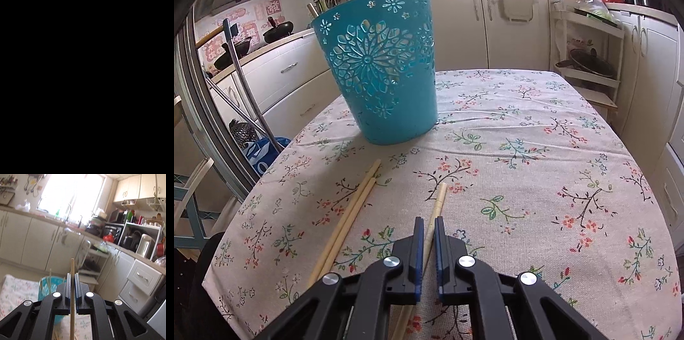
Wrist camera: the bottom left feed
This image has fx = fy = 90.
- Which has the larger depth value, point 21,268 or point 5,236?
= point 21,268
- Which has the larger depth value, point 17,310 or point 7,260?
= point 7,260
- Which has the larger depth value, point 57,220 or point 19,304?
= point 57,220
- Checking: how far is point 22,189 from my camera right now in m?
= 1.084
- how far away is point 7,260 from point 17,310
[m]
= 1.410
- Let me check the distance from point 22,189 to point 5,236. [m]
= 0.975
